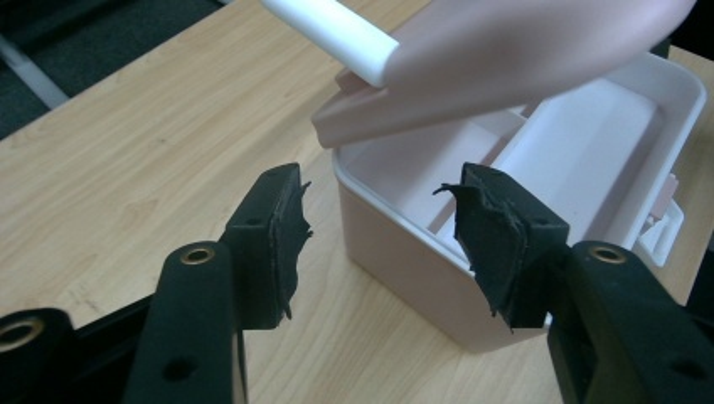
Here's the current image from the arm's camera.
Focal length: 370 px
direct distance the point at 367,162–the pink lid @ 538,58: 0.143 meters.
the pink lid @ 538,58 camera distance: 0.103 meters.
greater camera distance (the point at 438,120, the point at 581,194): The point at 581,194.
the point at 302,41 to the point at 676,118 depth separation: 0.223 meters.
distance camera to the point at 634,268: 0.067 meters.
